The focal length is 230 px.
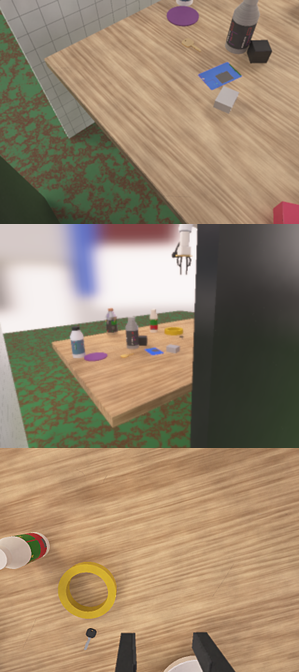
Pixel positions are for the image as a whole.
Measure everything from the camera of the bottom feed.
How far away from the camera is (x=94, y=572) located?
0.407m

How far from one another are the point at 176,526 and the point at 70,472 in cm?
20.2

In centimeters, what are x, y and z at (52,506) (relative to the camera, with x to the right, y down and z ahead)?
(-16.8, -9.2, 40.4)

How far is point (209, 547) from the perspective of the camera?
43.8 centimetres

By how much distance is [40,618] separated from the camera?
0.440 m

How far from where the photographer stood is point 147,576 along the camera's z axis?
1.444 ft

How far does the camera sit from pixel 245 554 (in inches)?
17.55

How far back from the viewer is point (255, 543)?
44.3cm

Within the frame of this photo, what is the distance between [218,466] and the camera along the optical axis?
41.3cm

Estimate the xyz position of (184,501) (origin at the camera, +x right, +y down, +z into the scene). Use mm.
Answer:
(62, -103, 419)

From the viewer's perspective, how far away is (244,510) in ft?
1.411

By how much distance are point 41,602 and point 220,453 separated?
41.9cm

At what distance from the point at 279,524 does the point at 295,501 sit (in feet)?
0.153

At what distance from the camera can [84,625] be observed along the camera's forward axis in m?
0.449

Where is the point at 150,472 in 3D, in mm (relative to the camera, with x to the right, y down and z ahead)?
(1, -147, 406)

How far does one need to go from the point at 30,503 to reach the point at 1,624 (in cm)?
24.2
